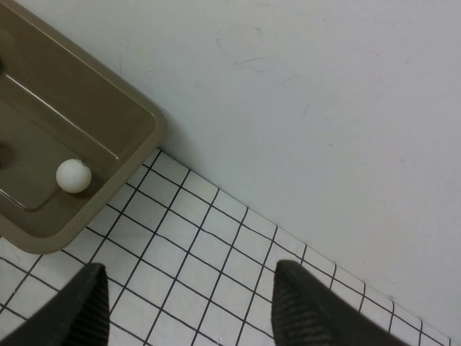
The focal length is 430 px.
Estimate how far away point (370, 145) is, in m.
0.446
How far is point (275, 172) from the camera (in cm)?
53.2
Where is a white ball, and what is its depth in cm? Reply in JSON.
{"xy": [73, 176], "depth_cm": 49.1}
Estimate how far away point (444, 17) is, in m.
0.335
